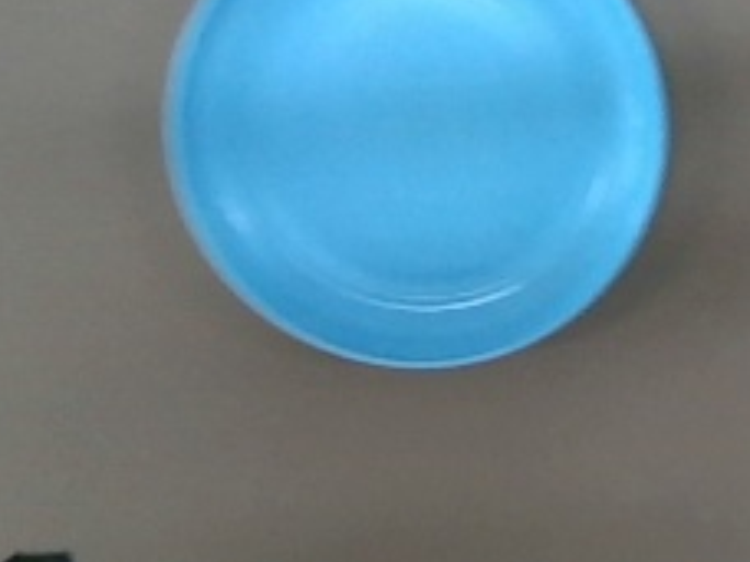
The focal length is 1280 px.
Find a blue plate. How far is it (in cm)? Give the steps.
Position in the image: (412, 116)
Edges: (166, 128), (666, 128)
Size in the image = 666 - 166 = 500 px
Real size ≈ 19.9 cm
Depth = focal length · real size / size in the image = 1280 · 19.9 / 500 = 50.9 cm
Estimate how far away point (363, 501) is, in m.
0.57
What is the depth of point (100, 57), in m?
0.53
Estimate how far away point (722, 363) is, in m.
0.56
